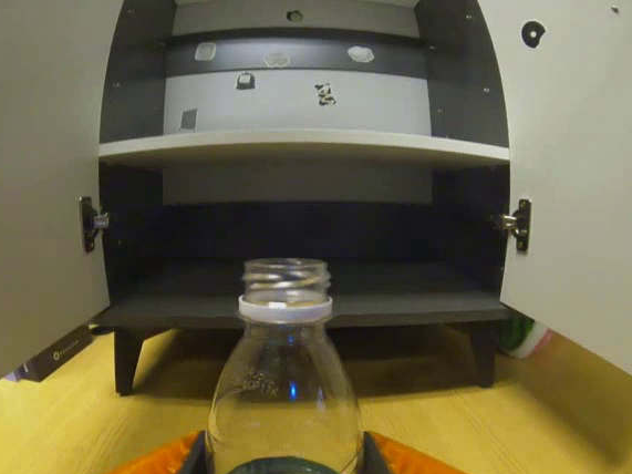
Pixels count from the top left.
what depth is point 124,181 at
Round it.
38 centimeters.
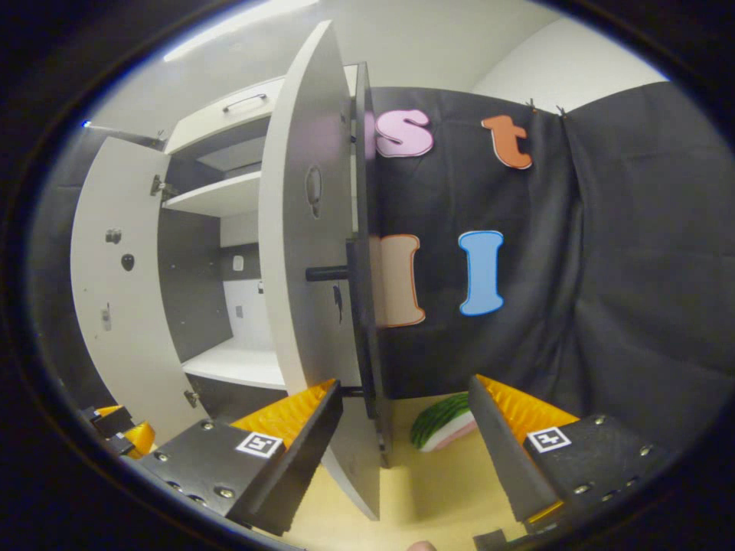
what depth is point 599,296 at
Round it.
56 centimeters.
